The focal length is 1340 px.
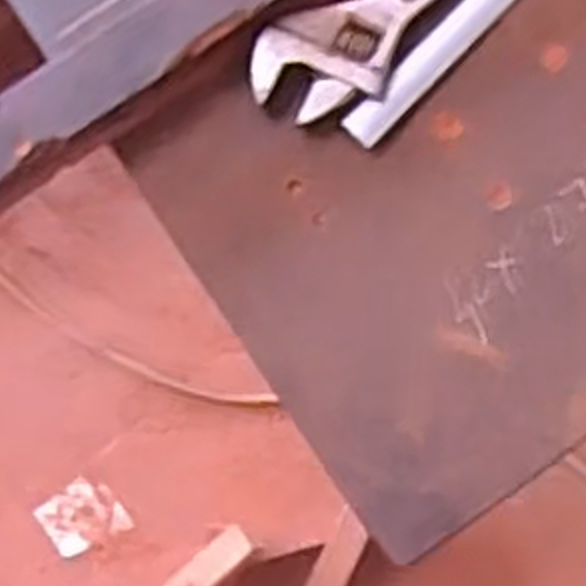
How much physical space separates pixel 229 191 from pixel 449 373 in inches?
4.64

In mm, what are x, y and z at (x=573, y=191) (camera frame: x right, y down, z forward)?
(114, -42, 536)

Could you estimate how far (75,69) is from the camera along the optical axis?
21.85 inches

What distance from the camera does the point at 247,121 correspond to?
1.827 ft

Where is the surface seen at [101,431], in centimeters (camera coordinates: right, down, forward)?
(-19.8, 14.3, 142.7)

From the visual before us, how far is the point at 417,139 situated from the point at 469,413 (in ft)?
0.38

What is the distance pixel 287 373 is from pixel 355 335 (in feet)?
0.10

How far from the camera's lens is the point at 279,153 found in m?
0.56

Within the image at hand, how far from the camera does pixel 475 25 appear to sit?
55.4cm

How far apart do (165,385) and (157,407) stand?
2.4 centimetres

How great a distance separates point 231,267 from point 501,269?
0.361 feet

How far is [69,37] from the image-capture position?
0.57 metres

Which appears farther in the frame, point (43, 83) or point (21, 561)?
point (21, 561)

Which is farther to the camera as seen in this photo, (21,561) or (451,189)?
(21,561)

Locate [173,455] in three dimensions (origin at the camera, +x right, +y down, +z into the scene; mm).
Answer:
(-122, 166, 1407)

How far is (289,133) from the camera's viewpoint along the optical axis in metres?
0.56

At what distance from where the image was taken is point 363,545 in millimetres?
1330

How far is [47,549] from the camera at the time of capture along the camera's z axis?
1.39 metres

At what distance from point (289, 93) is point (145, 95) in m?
0.06

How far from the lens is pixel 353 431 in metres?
0.54
